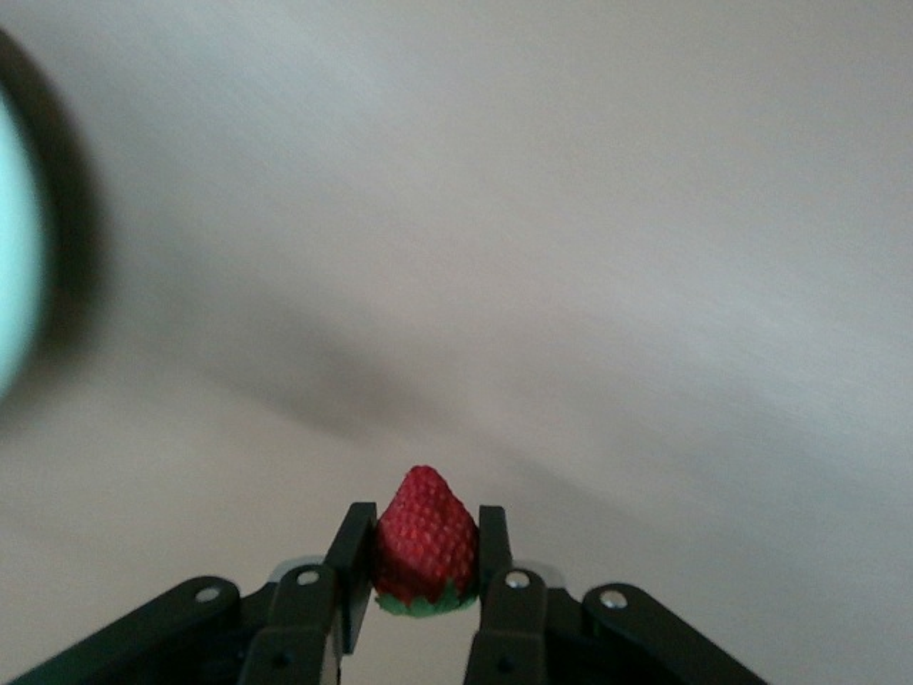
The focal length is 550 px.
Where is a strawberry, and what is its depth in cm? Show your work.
Location: (425, 541)
Edges: (422, 616), (428, 467)
Span in pixels = √((428 − 422)² + (616 − 467)²) = 149 px
Actual span ≈ 3.7 cm
Distance from the camera = focal length × actual span ÷ span in pixels = 550 × 3.7 ÷ 149 = 13.7 cm
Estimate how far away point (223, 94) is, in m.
0.21
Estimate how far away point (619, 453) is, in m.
0.23
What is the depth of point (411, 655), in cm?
25.2
